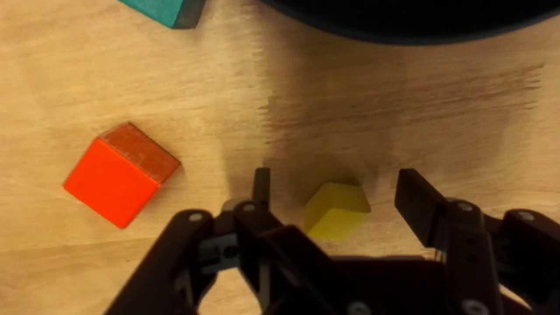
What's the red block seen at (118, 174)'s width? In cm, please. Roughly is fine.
Around 4 centimeters across.
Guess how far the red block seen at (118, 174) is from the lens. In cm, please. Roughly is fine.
Roughly 15 centimeters from the viewpoint.
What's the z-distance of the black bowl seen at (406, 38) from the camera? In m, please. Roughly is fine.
Depth: 0.09 meters.
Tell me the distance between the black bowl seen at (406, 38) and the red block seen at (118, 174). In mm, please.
The distance is about 136 millimeters.
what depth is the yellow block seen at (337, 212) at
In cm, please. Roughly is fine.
The yellow block seen at (337, 212) sits about 15 centimeters away.
